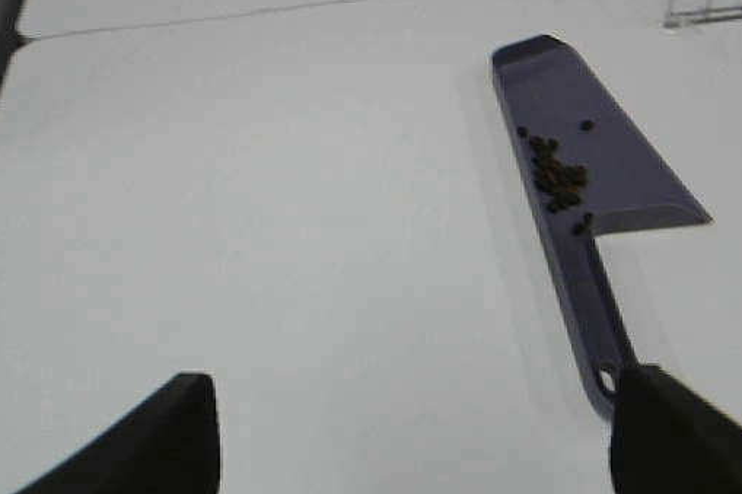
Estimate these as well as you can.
I need to center on the dustpan near (633, 182). Shift left or right?
right
i need the depth for the dustpan near (633, 182)
[mm]
512mm
gripper to the beans near (560, 179): go left or go right?
right
Along the gripper's pointing direction, how far is the fingertip plane from the beans near (560, 179) (mm)?
390mm
